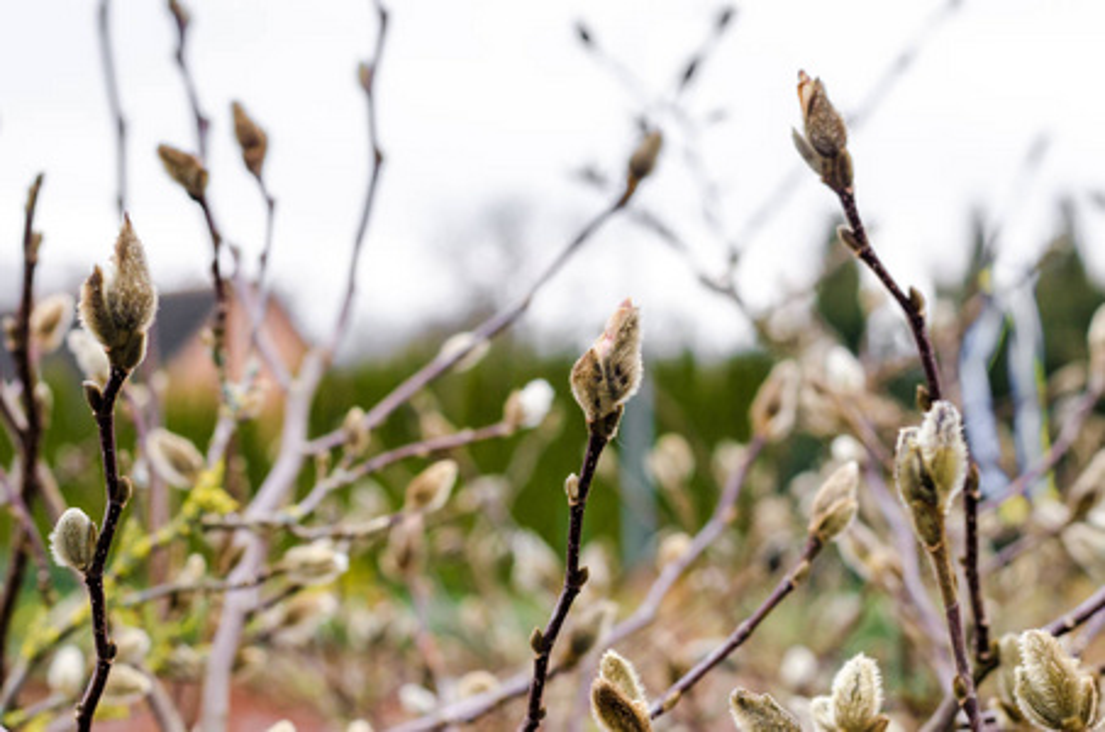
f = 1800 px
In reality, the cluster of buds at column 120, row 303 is 17 millimetres wide.
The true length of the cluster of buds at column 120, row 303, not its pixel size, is 35 millimetres.
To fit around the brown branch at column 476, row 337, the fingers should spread 5 millimetres.
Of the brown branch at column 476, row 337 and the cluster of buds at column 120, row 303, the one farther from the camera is the brown branch.
